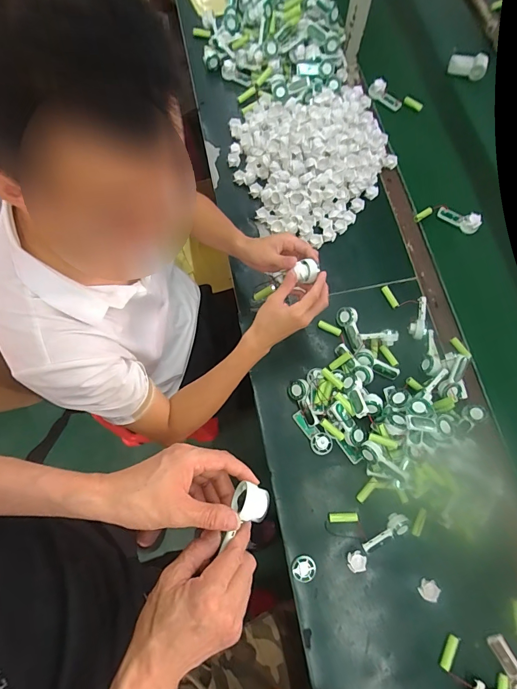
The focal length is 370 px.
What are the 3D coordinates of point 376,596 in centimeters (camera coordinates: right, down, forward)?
(20.5, 43.6, 63.0)

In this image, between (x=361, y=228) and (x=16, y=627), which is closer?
(x=16, y=627)

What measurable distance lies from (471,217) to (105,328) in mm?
823

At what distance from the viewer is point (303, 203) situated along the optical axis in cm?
85.5

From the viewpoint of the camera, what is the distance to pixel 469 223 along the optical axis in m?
0.864

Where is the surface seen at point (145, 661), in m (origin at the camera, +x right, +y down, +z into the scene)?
(-0.100, 0.278, 0.320)

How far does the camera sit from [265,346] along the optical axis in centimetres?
63.4

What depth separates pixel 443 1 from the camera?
4.758 feet

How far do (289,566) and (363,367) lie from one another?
388 mm

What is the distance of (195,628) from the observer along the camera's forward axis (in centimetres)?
32.2

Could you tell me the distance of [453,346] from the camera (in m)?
0.767

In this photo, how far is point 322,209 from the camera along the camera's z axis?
2.861ft

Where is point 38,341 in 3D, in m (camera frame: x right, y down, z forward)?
(-0.282, -0.003, 0.480)

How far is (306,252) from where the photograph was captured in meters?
0.644

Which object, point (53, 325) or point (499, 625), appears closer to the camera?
point (53, 325)

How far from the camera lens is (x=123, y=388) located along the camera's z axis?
1.878 feet

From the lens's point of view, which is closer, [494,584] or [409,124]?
[494,584]

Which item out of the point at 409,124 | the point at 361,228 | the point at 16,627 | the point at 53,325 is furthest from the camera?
the point at 409,124

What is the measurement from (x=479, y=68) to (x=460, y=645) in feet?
4.481

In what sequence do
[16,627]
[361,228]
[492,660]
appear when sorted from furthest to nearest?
[361,228] > [492,660] > [16,627]

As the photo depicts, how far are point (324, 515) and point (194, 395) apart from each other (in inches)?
12.85

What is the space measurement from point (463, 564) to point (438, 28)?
189.9cm

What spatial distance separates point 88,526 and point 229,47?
117.7 cm
